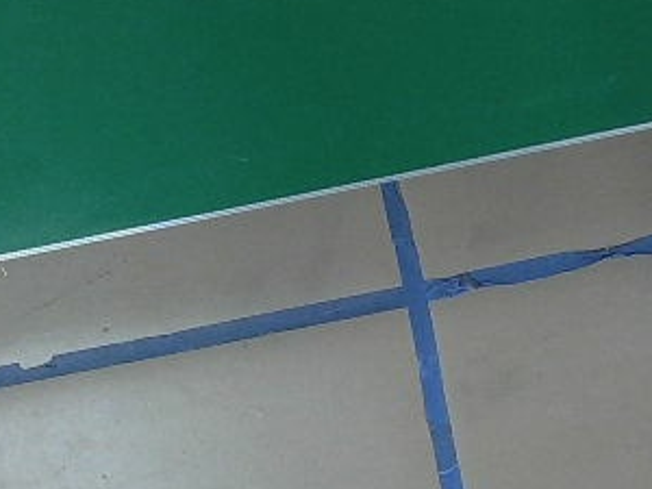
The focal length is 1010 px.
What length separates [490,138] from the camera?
39.9cm

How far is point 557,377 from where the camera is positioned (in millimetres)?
474

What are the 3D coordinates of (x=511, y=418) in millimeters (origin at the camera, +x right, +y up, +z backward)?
(89, -83, -475)

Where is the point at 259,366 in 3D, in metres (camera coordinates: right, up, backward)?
(-0.032, -0.058, -0.479)

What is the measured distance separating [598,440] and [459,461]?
6.7cm

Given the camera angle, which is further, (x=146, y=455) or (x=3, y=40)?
(x=146, y=455)

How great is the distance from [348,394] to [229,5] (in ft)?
0.62

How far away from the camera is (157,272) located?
1.580ft

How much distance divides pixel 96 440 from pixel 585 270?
24.8cm

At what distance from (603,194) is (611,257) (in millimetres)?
30

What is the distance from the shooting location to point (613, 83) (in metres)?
0.40

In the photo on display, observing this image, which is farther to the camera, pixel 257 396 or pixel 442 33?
pixel 257 396

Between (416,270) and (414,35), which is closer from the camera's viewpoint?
(414,35)

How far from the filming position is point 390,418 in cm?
47.7

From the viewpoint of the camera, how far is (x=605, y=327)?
47.4cm

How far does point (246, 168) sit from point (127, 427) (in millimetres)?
155

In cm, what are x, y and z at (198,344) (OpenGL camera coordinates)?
(-6.1, -4.8, -48.1)

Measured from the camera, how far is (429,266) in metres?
0.48

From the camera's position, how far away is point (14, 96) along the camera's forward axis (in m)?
0.41

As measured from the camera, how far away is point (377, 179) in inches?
15.77

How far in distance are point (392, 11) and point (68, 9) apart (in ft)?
0.43
